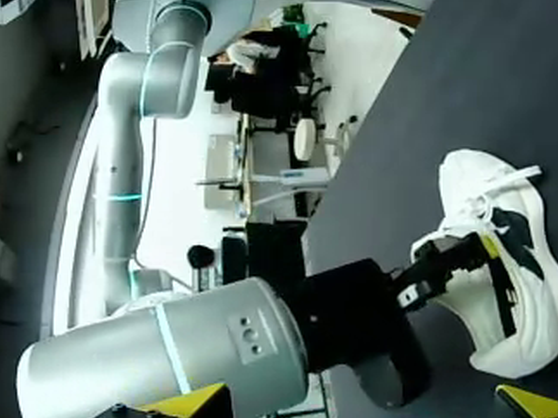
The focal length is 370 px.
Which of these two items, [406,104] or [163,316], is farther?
[406,104]

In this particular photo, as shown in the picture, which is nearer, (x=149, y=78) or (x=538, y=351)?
(x=538, y=351)

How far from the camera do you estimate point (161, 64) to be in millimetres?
595

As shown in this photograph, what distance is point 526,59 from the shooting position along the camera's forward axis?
0.34m

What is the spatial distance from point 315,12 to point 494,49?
4604 mm

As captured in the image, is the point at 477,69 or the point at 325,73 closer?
the point at 477,69

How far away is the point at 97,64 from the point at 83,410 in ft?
16.77

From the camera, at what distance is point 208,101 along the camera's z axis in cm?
475.4

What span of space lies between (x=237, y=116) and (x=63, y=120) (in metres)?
2.26

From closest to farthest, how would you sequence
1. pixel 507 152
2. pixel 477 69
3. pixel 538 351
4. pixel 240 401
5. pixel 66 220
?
pixel 240 401 → pixel 538 351 → pixel 507 152 → pixel 477 69 → pixel 66 220

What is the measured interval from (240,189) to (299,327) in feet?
11.71

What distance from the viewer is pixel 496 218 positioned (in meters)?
0.32

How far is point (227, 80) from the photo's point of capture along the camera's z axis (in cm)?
343.1

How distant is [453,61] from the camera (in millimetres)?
481

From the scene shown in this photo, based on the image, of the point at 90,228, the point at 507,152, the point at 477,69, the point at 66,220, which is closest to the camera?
the point at 507,152

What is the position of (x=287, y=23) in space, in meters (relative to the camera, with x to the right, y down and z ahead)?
(-0.006, -2.595, 4.659)

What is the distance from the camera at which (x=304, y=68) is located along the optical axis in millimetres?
4290

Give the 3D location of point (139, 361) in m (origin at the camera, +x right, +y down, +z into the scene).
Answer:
(-0.082, 0.080, 0.181)

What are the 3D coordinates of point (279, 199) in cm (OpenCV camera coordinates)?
(-0.2, -10.2, 395.8)

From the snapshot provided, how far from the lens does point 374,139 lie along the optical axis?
0.75m

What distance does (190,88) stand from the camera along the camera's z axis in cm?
62.0

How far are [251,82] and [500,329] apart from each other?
3.43 metres

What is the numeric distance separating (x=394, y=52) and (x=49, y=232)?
10.890 feet
